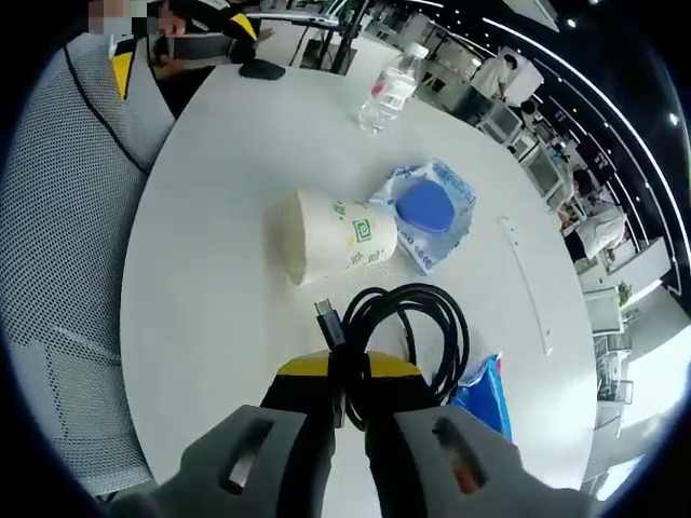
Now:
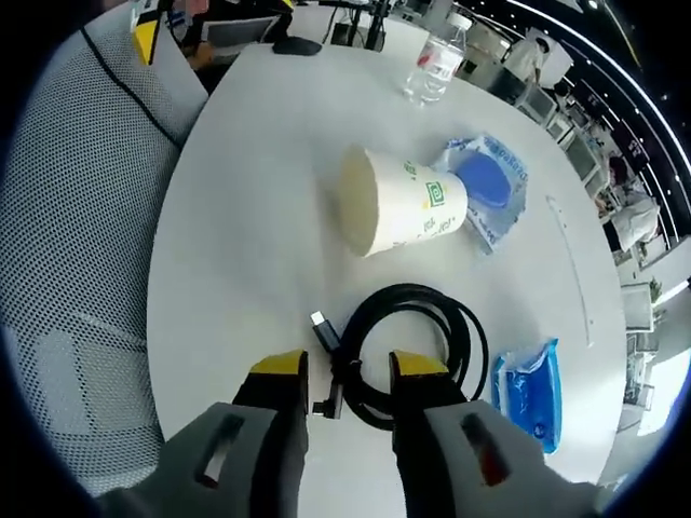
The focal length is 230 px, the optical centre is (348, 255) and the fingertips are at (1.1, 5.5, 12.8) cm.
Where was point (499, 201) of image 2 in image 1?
[440, 227]
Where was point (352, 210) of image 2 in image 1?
[290, 244]
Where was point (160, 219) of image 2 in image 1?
[128, 244]
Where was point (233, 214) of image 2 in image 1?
[192, 243]
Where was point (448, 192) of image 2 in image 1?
[375, 228]
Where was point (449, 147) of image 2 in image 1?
[394, 176]
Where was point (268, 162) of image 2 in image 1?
[227, 190]
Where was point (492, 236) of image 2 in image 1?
[429, 261]
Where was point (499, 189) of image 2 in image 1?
[441, 215]
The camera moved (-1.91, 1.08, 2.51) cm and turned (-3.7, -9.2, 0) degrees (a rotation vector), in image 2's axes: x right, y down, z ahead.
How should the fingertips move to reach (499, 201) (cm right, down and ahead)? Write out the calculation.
In image 1: (440, 227)
Lens distortion: too large to triangulate
Depth by eye ≈ 21.8 cm
Right of the camera ≈ 17.3 cm
Down from the camera ≈ -6.2 cm
Offset = (right, down, depth) − fingertips = (17.3, -6.2, 21.8) − (1.1, 5.5, 12.8) = (16.2, -11.7, 9.0) cm
If I closed now, would that point be between the fingertips? no
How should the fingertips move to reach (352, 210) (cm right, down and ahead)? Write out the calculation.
In image 1: (290, 244)
Lens distortion: small
Corrected for the turn = (290, 244) rotated by (3.7, 9.2, 0) degrees = (328, 230)
Shift in x = 328 − 352 = -24 px
Pixels from centre = 328 − 348 = -20 px
Depth = (focal length × move right − pixels from centre × move ahead) / shift = (230 × (-1.91) − (-20) × 2.51) / (-24) = (-439.3 − (-50.2)) / (-24) = -389.1 / (-24) = 16.2 cm
Right of the camera = (x − centre x) × depth / focal length = (352 − 348) × 16.2 / 230 = 0.3 cm
Down from the camera = (y − centre y) × depth / focal length = (210 − 255) × 16.2 / 230 = -3.2 cm
Offset = (right, down, depth) − fingertips = (0.3, -3.2, 16.2) − (1.1, 5.5, 12.8) = (-0.8, -8.7, 3.4) cm
If I closed now, would that point be between the fingertips? no
